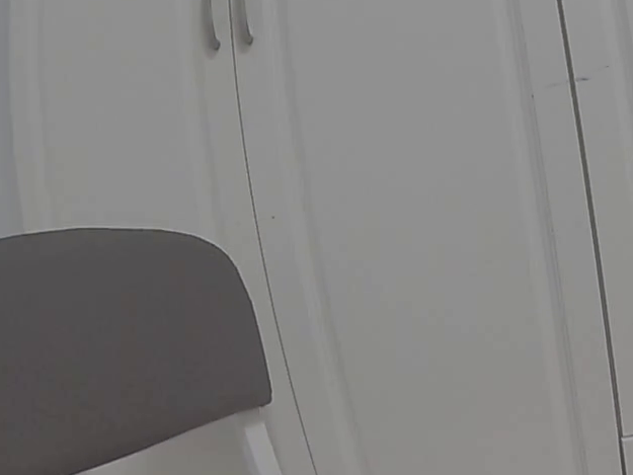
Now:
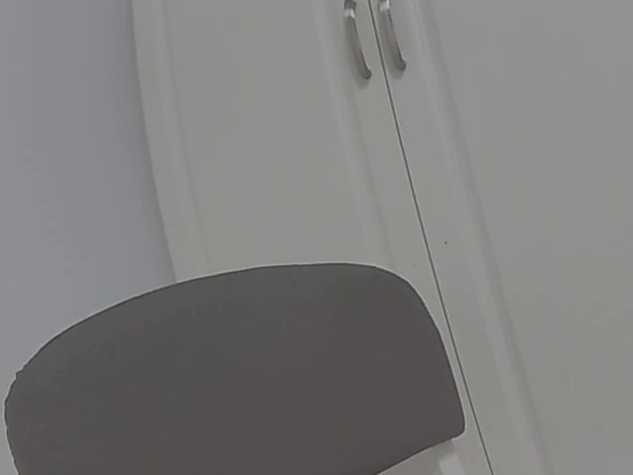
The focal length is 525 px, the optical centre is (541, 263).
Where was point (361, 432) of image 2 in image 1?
[161, 394]
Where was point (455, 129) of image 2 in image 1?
[291, 107]
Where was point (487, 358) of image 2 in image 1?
[305, 333]
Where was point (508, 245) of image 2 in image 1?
[331, 225]
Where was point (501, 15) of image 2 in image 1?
[348, 0]
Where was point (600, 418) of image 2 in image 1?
[409, 400]
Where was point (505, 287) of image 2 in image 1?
[325, 265]
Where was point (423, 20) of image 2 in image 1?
out of view
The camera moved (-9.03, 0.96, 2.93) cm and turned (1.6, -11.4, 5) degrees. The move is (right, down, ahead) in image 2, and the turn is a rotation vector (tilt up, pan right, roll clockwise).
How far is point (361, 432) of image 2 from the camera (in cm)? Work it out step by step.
In image 1: (161, 394)
Lens distortion: too large to triangulate
Depth by eye ≈ 43.6 cm
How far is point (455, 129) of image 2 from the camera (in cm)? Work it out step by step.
In image 1: (291, 107)
Lens distortion: too large to triangulate
Depth by eye ≈ 59.3 cm
